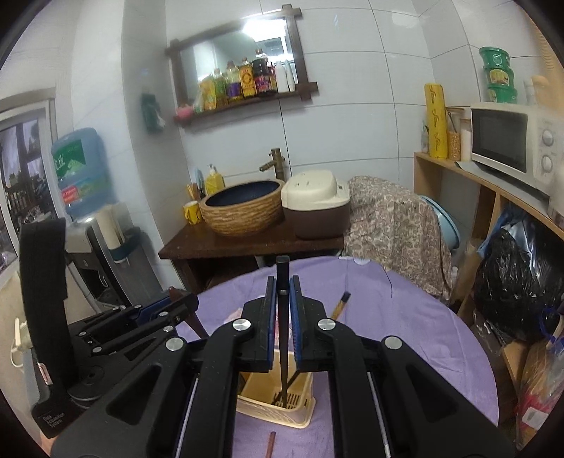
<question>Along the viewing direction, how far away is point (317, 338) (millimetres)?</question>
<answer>Estimated at 74mm.</answer>
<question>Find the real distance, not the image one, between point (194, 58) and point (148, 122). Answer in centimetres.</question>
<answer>approx 48.5cm</answer>
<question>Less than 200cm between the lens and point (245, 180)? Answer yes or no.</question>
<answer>Yes.</answer>
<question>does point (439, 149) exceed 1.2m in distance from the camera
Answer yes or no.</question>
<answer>No.</answer>
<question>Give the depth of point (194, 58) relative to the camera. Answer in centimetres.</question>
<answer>Maybe 85.0cm.</answer>
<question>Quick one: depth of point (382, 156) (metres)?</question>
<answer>1.002m, roughly.</answer>
